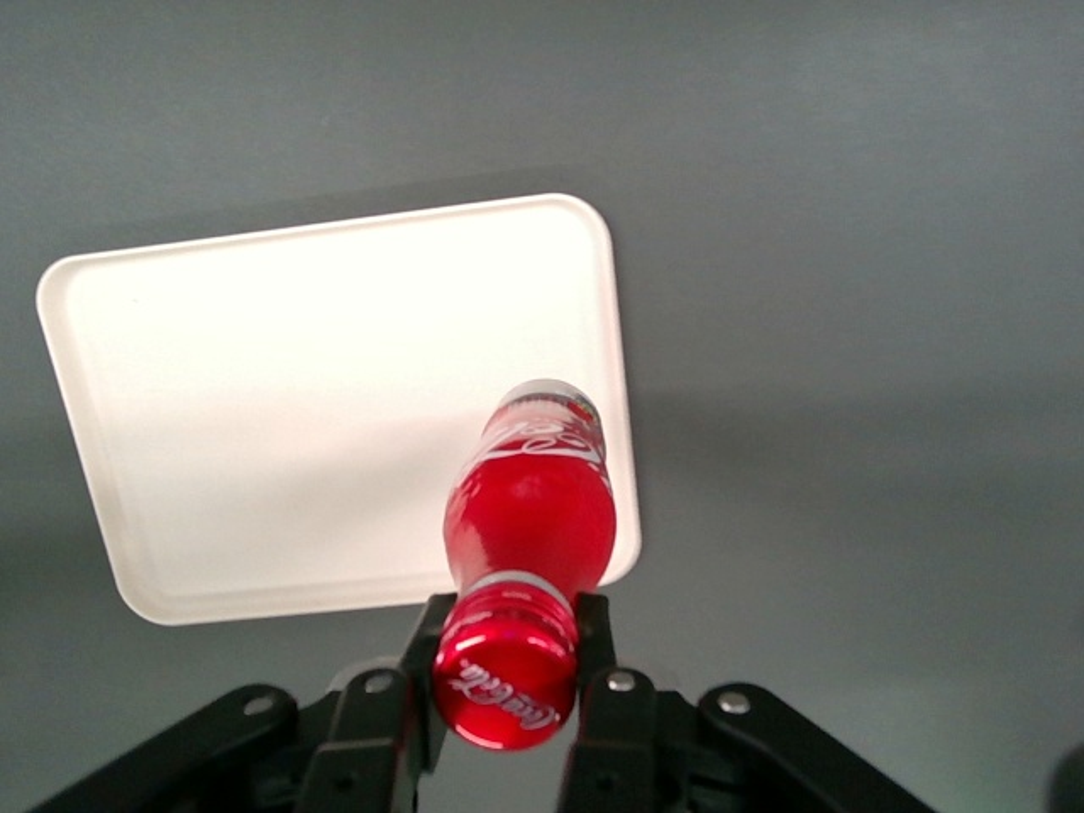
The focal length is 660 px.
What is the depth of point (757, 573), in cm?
47.6
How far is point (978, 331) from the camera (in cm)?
43.6
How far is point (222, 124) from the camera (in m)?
0.414
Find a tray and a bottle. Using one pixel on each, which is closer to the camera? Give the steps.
Tray: at (254, 407), depth ≈ 45.1 cm
Bottle: at (532, 507), depth ≈ 17.8 cm
Comparison: 17.8 < 45.1
Closer: bottle
